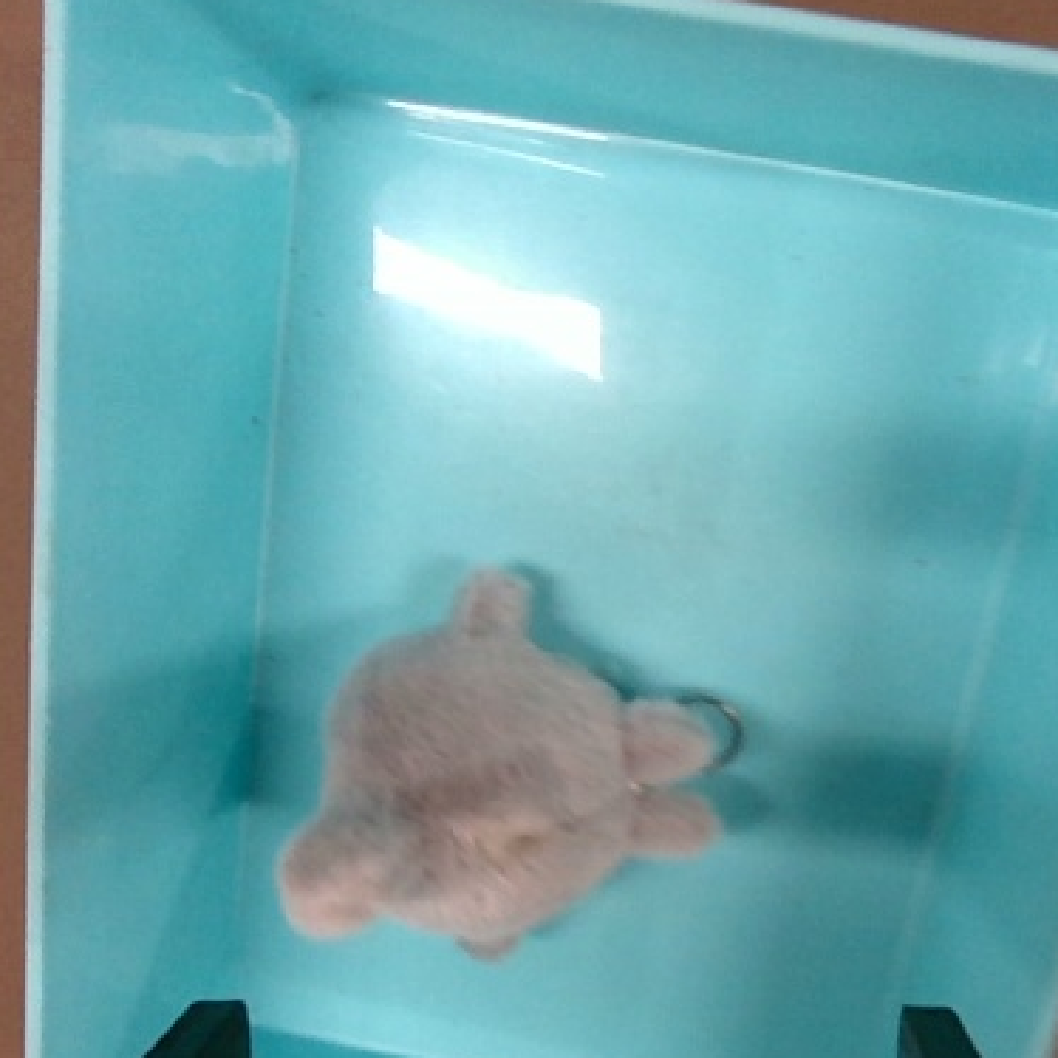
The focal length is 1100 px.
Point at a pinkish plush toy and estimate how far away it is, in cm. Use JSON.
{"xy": [487, 801], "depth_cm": 28.1}
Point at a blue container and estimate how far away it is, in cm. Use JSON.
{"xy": [157, 388], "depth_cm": 26.3}
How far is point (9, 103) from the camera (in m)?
0.307
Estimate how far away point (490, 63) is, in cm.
25.4
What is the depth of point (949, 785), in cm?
33.7
